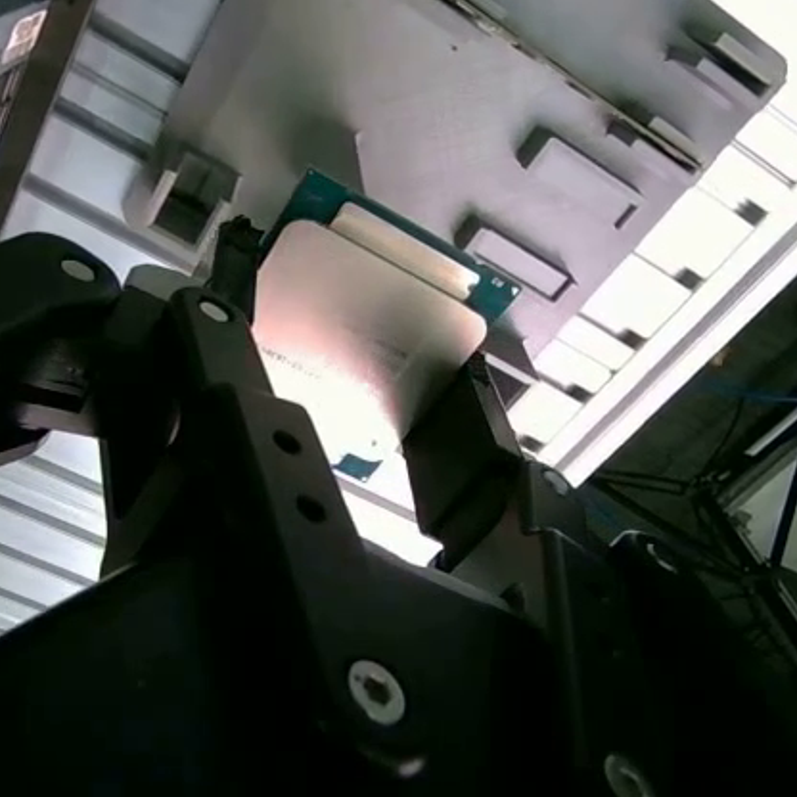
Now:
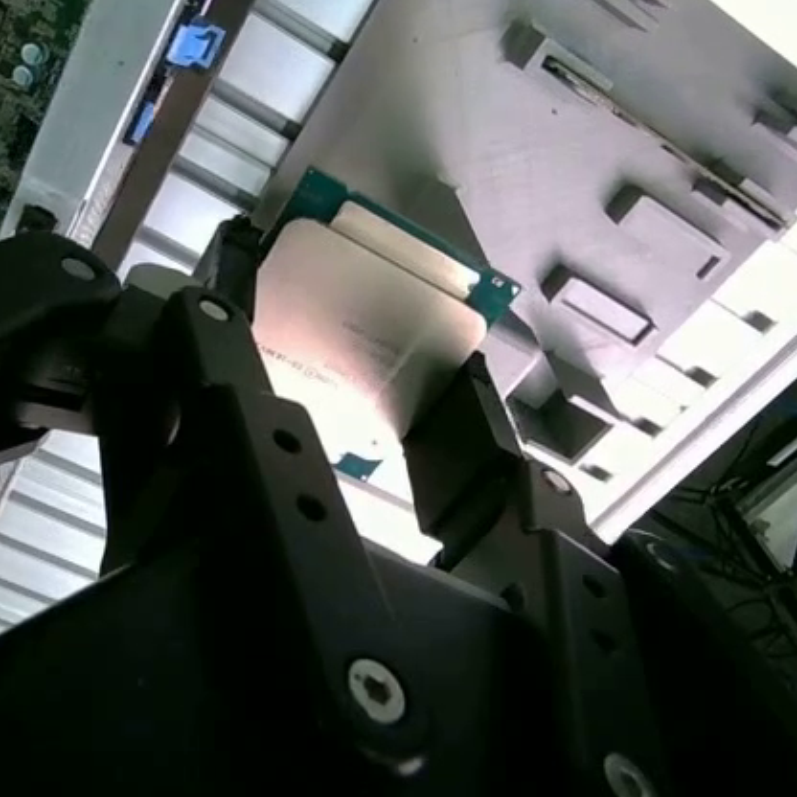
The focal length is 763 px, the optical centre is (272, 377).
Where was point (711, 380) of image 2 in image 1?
[641, 342]
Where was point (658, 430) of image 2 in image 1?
[588, 396]
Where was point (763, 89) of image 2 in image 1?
[673, 20]
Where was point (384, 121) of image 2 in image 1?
[275, 59]
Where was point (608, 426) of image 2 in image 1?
[525, 387]
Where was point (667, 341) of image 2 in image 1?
[590, 299]
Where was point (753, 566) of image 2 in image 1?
[733, 558]
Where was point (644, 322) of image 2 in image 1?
[563, 277]
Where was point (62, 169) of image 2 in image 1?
out of view
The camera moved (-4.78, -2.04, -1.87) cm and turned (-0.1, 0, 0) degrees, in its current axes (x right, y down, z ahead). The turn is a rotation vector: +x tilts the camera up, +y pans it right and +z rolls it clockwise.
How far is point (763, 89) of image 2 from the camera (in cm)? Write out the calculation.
Same point in image 1: (673, 20)
Lens distortion: small
With the camera's turn undone = (673, 20) rotated by (0.1, 0, 0) degrees = (673, 18)
Shift in x = 673 - 763 = -90 px
Pixels from centre = 673 - 272 = 401 px
Depth = (focal length * move right - pixels from centre * move ahead) / shift = (763 * (-4.78) - 401 * (-1.87)) / (-90) = (-3647.14 - (-749.87)) / (-90) = -2897.27 / (-90) = 32.2 cm
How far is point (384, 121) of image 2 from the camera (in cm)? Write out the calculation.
Same point in image 1: (275, 59)
Lens distortion: small
With the camera's turn undone = (275, 59) rotated by (0.1, 0, 0) degrees = (275, 57)
Shift in x = 275 - 384 = -109 px
Pixels from centre = 275 - 272 = 3 px
Depth = (focal length * move right - pixels from centre * move ahead) / shift = (763 * (-4.78) - 3 * (-1.87)) / (-109) = (-3647.14 - (-5.61)) / (-109) = -3641.53 / (-109) = 33.4 cm
